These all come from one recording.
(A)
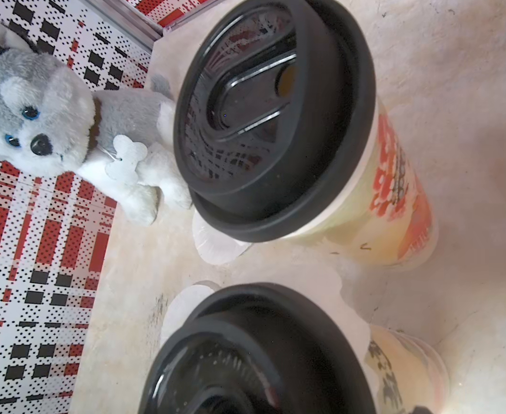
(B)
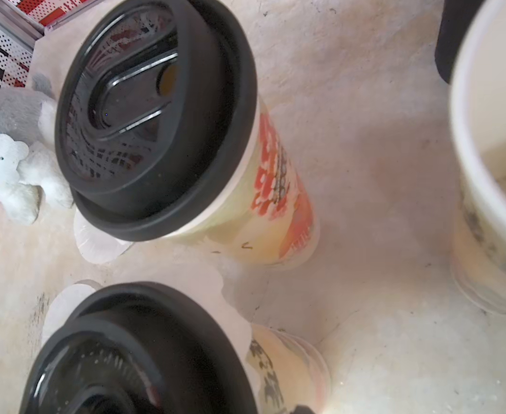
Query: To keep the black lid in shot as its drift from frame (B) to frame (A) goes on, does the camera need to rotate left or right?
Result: right
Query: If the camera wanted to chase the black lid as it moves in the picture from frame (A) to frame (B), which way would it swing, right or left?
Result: left
